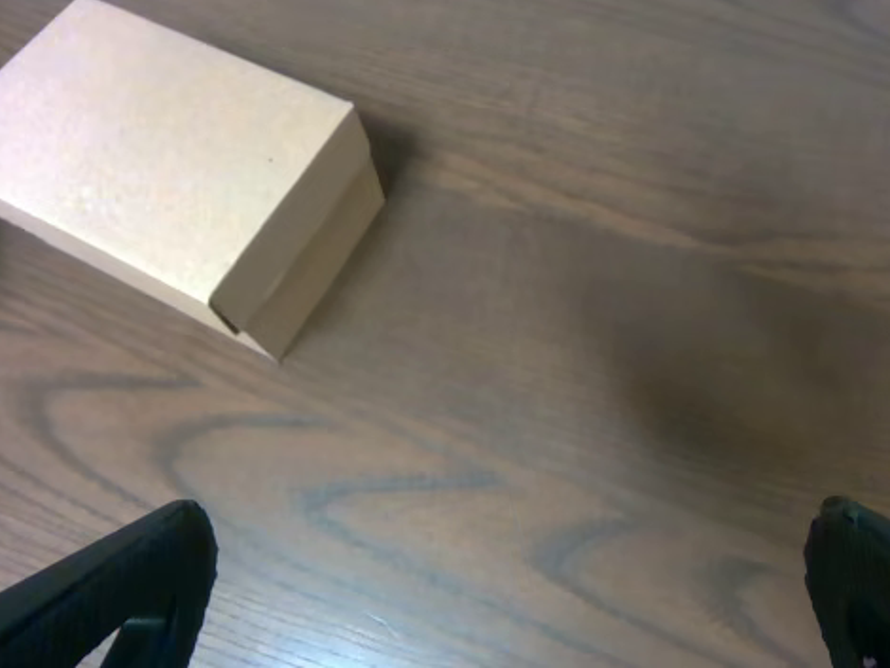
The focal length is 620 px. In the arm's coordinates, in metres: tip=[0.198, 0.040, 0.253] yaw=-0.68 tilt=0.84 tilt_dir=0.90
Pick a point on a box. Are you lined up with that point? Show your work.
Box: at (161, 156)
Going straight down, the gripper lands at: (510, 581)
Offset right in the picture ≈ -0.181 m
Offset up in the picture ≈ 0.201 m
Picture right, in the arm's axes = (cos(yaw), sin(yaw)) = (cos(-0.68), sin(-0.68)) = (0.778, -0.629)
Picture up, in the arm's axes = (-sin(yaw), cos(yaw)) = (0.629, 0.778)
Move = offset right × picture right + offset up × picture up = -0.181 × (0.778, -0.629) + 0.201 × (0.629, 0.778) = (-0.014, 0.270) m
Goal = tip + move = (0.198, 0.040) + (-0.014, 0.270) = (0.184, 0.310) m
Distance to move = √((-0.014)² + 0.270²) = 0.270 m
Lined up (within 0.02 m)? 0.270 ≥ 0.02, so no
